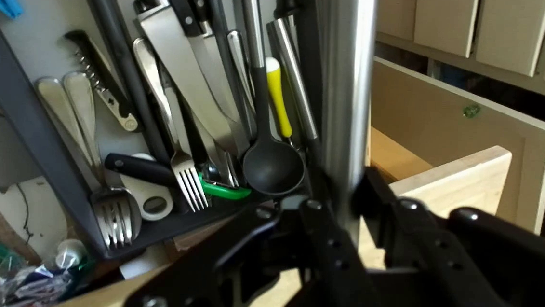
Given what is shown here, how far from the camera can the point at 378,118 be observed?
3.710 ft

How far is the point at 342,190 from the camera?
0.154m

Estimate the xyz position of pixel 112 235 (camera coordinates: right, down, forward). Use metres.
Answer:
(-0.204, 0.104, 0.452)

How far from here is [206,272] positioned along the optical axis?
0.092 m

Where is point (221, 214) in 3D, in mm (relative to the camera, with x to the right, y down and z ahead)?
(-68, 82, 473)

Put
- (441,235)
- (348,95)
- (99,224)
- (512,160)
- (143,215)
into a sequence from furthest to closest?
(512,160) → (143,215) → (99,224) → (348,95) → (441,235)

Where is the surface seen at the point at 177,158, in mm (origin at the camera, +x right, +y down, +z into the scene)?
(-117, 6, 438)

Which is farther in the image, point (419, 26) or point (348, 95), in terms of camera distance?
point (419, 26)

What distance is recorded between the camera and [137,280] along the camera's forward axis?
1.073 feet

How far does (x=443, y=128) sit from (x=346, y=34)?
86.7cm

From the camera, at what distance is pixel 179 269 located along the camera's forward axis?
9.4 centimetres

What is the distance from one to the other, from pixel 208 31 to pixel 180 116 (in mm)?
105

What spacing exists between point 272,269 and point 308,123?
0.351m

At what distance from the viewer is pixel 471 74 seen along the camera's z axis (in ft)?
3.061

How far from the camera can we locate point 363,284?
0.080 m

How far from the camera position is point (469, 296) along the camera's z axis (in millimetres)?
75

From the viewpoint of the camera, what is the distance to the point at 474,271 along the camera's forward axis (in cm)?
8.7

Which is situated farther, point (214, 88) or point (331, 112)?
point (214, 88)

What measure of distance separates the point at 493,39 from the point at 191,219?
2.479 ft

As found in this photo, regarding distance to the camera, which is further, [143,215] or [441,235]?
[143,215]

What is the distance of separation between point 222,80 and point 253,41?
60mm

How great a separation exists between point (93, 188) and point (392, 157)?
39.3cm

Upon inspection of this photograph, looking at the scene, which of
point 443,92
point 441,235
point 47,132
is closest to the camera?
point 441,235
